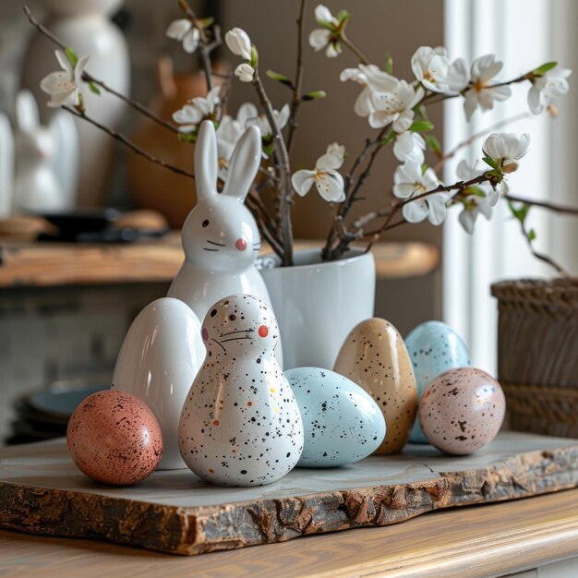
(1) 9 cm of clearance, enough for the light blue speckled egg at (433, 358)?
Solution: yes
(2) The terracotta jar at (166, 148) — depth, in cm? Number only.
Solution: 181.9
(3) To pick up the pink speckled egg at (114, 439), how wide is it across, in cm? Number only.
Solution: 6.2
(4) Checking: how far is the white rabbit figurine in background at (221, 227) from my camera right now, in cm? Number only.
Solution: 101.4
